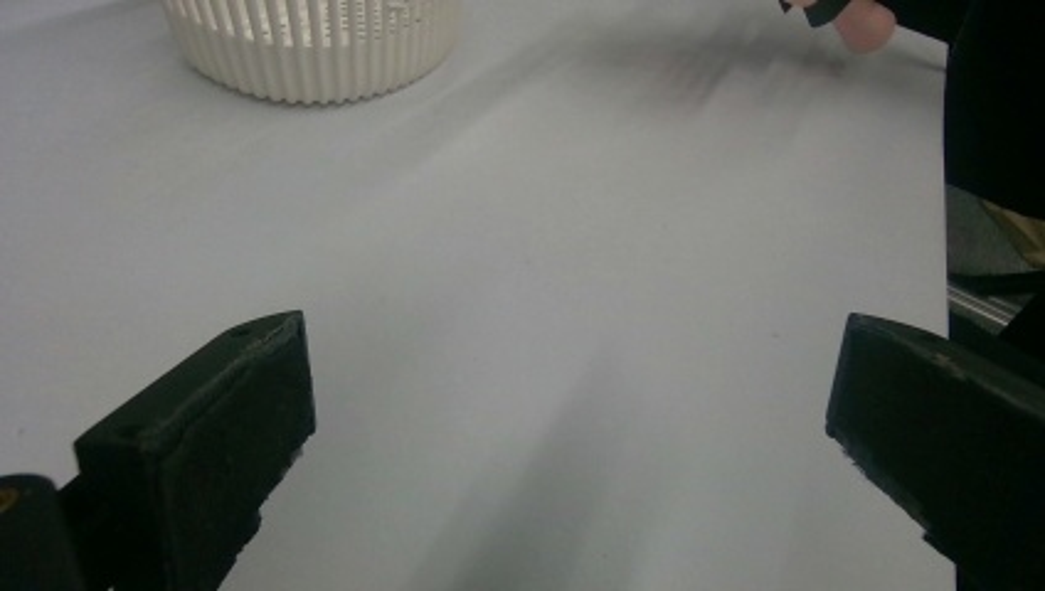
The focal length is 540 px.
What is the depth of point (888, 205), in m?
0.291
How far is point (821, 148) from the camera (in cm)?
31.6
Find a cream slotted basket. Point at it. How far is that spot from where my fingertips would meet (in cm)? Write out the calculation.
Where the fingertips would meet: at (568, 331), depth ≈ 11.4 cm
Cream slotted basket: at (289, 50), depth ≈ 23.0 cm
Forward = object depth − fingertip depth = 23.0 − 11.4 = 11.6 cm
Right of the fingertips ≈ -11.0 cm
Down from the fingertips ≈ -11.4 cm
Distance = √(forward² + right² + down²) = √(11.6² + (-11.0)² + (-11.4)²) = 19.6 cm
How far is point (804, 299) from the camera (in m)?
0.233
